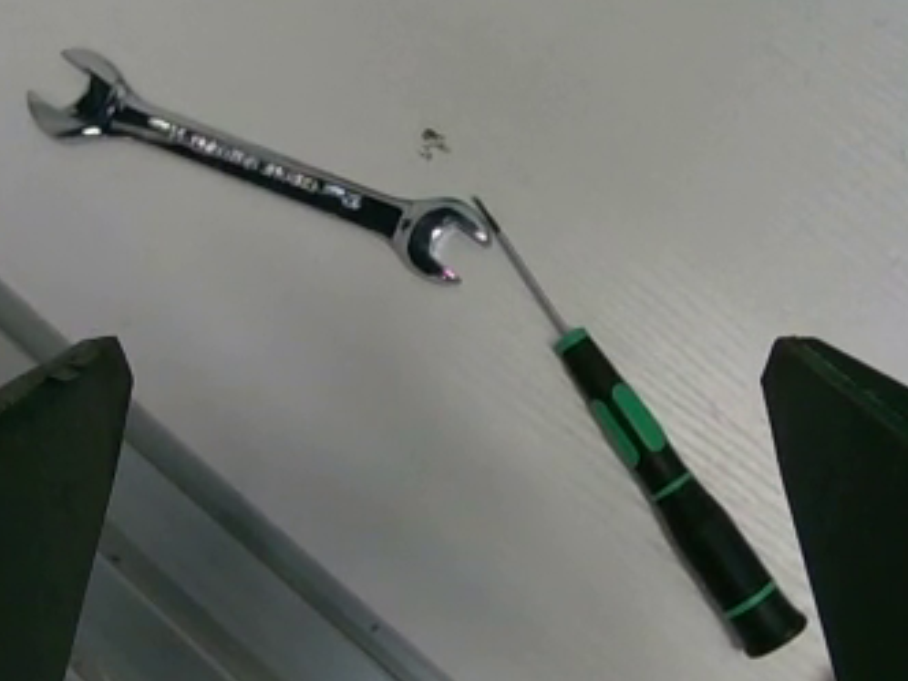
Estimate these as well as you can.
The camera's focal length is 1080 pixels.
Q1. With pixel rows counted downward from the top edge, which has the smaller row number, the silver wrench at 250,168 or the green-and-black screwdriver at 665,485?
A1. The silver wrench.

Q2. When the green-and-black screwdriver at 665,485 is pulled away from the silver wrench at 250,168, which side of the green-and-black screwdriver at 665,485 goes last, right or left?
A2. Left.

Q3. For someone facing the camera, would it be right to tell them the silver wrench at 250,168 is on their left compared to the green-and-black screwdriver at 665,485?
A3. No.

